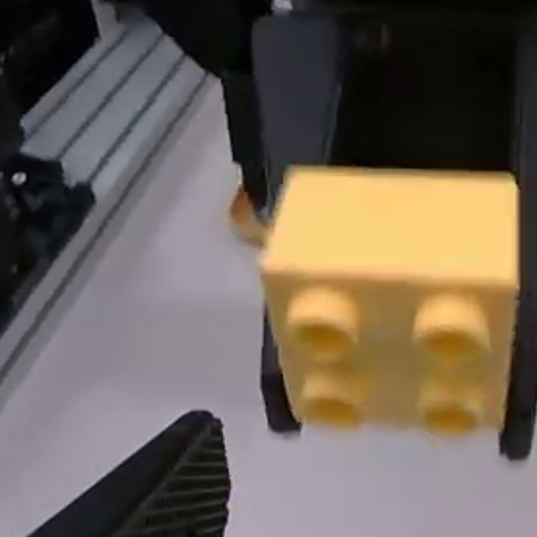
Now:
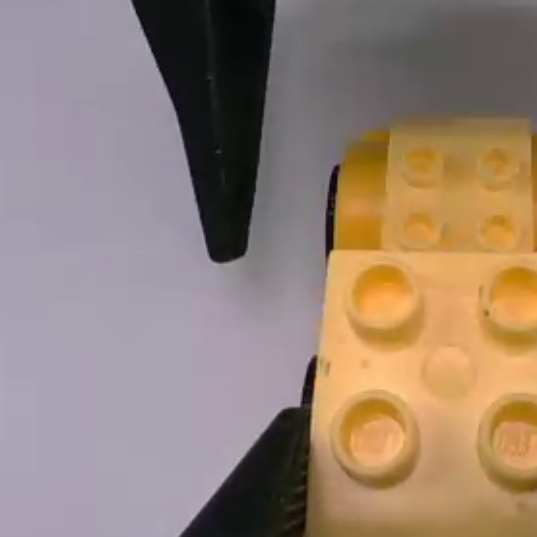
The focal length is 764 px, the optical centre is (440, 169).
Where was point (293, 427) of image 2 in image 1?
on the gripper
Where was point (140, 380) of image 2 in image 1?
out of view
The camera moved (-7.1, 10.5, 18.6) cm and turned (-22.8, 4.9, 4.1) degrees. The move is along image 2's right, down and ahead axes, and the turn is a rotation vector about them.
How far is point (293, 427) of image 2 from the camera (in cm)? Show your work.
Same point in image 1: it moves with the camera, so can't triangulate
Depth by eye ≈ 8.5 cm
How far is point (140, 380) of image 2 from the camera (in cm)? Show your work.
Same point in image 1: out of view, so can't triangulate
Depth by eye ≈ 18.2 cm
